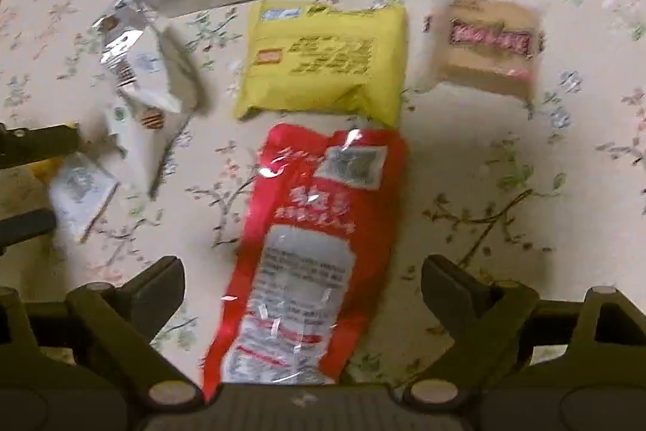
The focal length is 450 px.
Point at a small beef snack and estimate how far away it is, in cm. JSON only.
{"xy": [321, 57], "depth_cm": 18.6}
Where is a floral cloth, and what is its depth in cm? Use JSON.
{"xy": [642, 176], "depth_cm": 14.6}
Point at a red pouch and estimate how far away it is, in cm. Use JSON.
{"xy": [307, 278], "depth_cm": 18.4}
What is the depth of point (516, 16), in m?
0.16
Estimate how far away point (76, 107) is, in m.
0.28
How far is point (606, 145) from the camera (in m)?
0.15
